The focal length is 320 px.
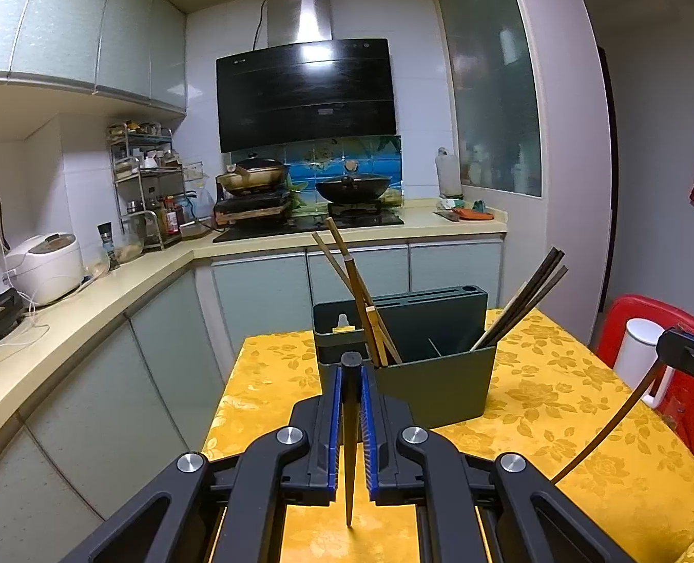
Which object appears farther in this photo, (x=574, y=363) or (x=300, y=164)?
(x=300, y=164)

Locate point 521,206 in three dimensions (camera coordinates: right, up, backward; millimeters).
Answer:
(599, 265, -952)

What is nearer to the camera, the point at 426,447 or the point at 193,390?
the point at 426,447

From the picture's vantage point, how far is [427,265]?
1133 millimetres

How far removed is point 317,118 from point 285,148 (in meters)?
0.252

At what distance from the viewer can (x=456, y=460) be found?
6.6 centimetres

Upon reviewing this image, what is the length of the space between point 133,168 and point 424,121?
1.401 meters

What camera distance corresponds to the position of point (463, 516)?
4.8 cm

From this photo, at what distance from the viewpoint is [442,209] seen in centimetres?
146.1

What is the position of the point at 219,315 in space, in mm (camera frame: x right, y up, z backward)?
(-505, -129, -1181)

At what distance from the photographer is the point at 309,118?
1329mm

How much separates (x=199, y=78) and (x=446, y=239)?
151.1 centimetres

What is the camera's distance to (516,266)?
3.404 ft

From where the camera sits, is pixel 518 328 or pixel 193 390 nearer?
pixel 518 328

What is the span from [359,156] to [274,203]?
0.582 metres

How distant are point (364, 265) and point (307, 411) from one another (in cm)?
104.3

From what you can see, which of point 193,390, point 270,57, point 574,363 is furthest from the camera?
point 270,57

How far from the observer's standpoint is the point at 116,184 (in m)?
1.061

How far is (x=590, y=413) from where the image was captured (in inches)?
12.79

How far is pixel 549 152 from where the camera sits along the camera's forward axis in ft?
2.433

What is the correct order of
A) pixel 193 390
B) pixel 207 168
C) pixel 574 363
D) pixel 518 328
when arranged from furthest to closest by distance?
pixel 207 168 > pixel 193 390 > pixel 518 328 > pixel 574 363

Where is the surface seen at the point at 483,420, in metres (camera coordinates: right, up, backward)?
(0.183, -0.183, -0.364)

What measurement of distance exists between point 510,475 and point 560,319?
3.661 ft
